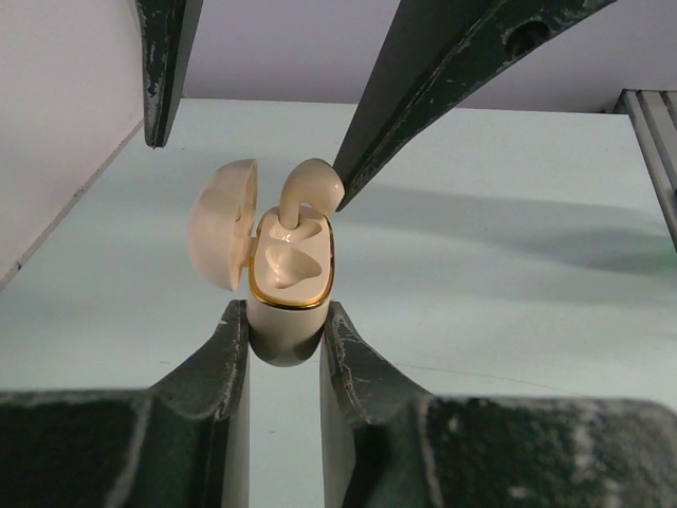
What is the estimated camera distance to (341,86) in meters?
0.751

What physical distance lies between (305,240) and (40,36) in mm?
606

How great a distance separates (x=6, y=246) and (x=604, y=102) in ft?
2.752

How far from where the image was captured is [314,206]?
0.447ft

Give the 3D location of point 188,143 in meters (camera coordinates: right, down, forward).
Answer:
(-0.226, -0.167, 0.668)

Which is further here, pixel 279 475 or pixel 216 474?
pixel 279 475

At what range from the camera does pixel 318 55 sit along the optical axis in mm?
721

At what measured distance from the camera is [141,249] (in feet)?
1.719

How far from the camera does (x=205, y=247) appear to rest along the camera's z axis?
0.106 m

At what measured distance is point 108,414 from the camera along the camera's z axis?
0.109 ft

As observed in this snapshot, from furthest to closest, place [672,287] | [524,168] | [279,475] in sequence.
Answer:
[524,168] > [672,287] > [279,475]

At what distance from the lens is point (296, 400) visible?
0.244 ft

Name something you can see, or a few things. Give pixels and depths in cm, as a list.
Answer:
- charging case (275,319): 11.3 cm
- domed hinged lid (222,236): 10.6 cm

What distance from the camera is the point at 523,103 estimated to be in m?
0.718

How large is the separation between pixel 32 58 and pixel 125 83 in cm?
17.5

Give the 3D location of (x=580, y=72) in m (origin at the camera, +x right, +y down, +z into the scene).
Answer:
(0.341, -0.258, 0.674)

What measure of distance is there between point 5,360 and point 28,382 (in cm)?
4.4

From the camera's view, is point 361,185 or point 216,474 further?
point 361,185
